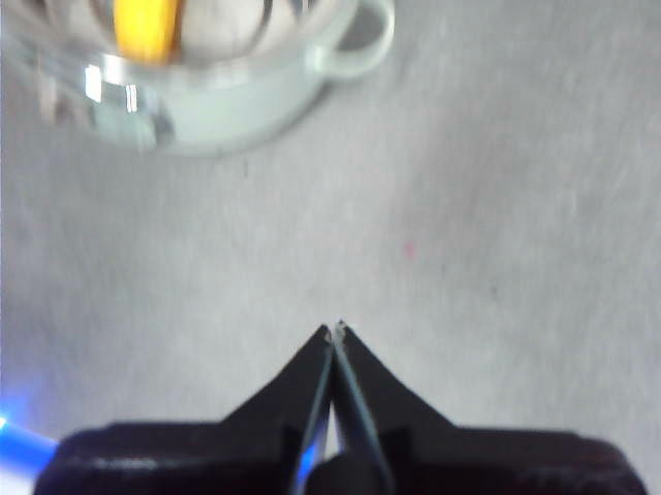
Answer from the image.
Query: So how far away from us is the corn at (146, 27) in this picture?
Result: roughly 0.344 metres
Query: is the spot at (230, 142) behind the spot at (557, 195) depth-wise
Reply YES or NO.
Result: NO
Query: Guess how far the spot at (392, 362) is from the lens.
Result: roughly 0.401 metres
Query: From this vantage point, how far off is the spot at (316, 228)?
Result: roughly 0.401 metres
